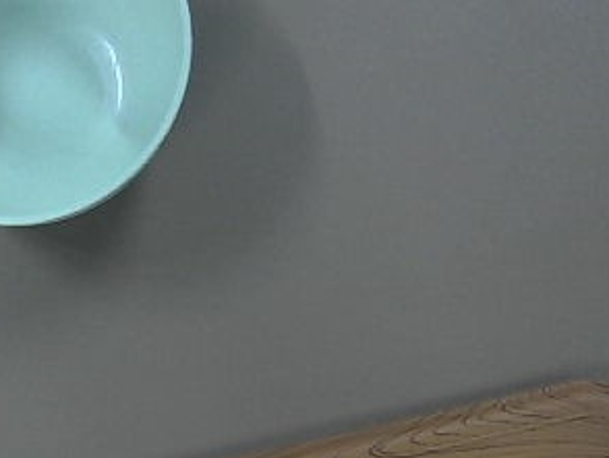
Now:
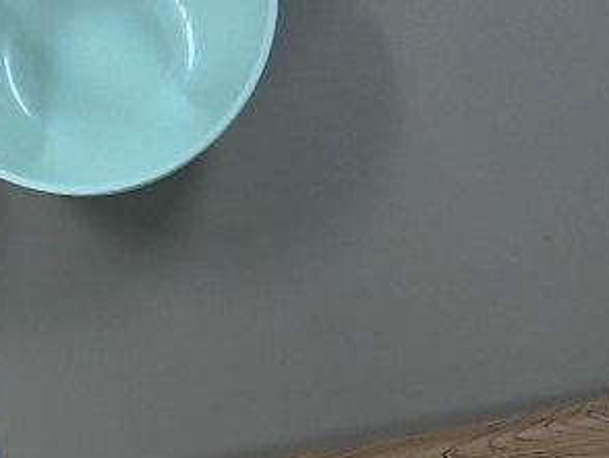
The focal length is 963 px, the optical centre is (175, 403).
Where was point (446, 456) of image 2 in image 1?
[372, 453]
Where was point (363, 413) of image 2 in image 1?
[296, 415]
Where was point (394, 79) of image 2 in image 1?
[313, 104]
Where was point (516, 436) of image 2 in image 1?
[437, 431]
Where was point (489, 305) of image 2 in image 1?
[410, 310]
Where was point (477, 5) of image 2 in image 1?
[387, 32]
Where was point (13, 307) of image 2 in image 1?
out of view
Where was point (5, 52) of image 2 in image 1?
out of view
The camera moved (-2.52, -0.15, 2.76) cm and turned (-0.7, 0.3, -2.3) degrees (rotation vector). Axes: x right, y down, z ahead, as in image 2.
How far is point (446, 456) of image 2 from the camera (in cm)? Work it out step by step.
Same point in image 1: (372, 453)
Lens distortion: small
Without the rotation = (372, 453) rotated by (0.7, -0.3, 2.3) degrees = (365, 449)
Parallax in x = 365 - 446 = -81 px
Pixels from centre = 365 - 175 = 190 px
Depth = (focal length * move right - pixels from centre * move ahead) / parallax = (963 * (-2.52) - 190 * 2.76) / (-81) = (-2426.76 - 524.4) / (-81) = -2951.16 / (-81) = 36.4 cm
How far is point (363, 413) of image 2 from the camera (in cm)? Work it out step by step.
Same point in image 1: (296, 415)
Lens distortion: small
Without the rotation = (296, 415) rotated by (0.7, -0.3, 2.3) degrees = (291, 408)
Parallax in x = 291 - 363 = -72 px
Pixels from centre = 291 - 175 = 116 px
Depth = (focal length * move right - pixels from centre * move ahead) / parallax = (963 * (-2.52) - 116 * 2.76) / (-72) = (-2426.76 - 320.16) / (-72) = -2746.92 / (-72) = 38.2 cm
